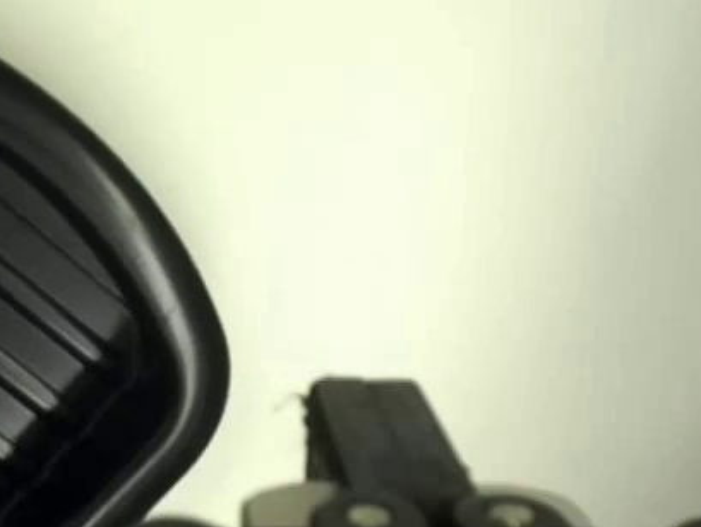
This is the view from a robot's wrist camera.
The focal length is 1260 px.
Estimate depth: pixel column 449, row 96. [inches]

In camera coordinates, pixel column 449, row 96 has a depth of 12.8 inches.

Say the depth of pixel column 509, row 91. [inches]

Seen from the camera, pixel column 509, row 91 lies at a depth of 13.0 inches.

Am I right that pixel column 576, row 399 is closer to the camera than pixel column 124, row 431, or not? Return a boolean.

false

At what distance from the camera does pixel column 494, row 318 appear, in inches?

The camera is separated from pixel column 494, row 318 by 13.8 inches.

